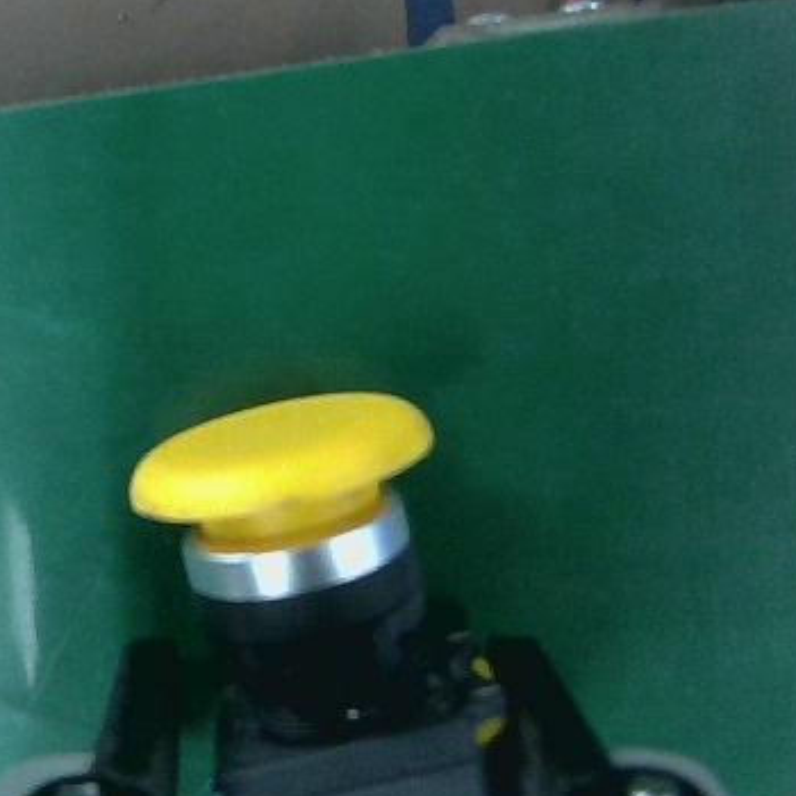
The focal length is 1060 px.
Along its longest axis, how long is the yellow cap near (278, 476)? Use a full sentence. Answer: Along its longest axis, the yellow cap near (278, 476) measures 0.041m.
